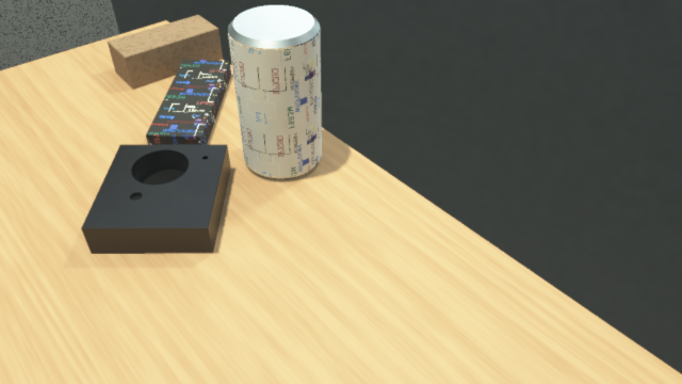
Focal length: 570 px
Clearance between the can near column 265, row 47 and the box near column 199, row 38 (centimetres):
15
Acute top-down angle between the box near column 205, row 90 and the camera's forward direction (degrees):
1
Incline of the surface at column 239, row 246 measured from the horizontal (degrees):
0
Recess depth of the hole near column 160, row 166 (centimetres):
2
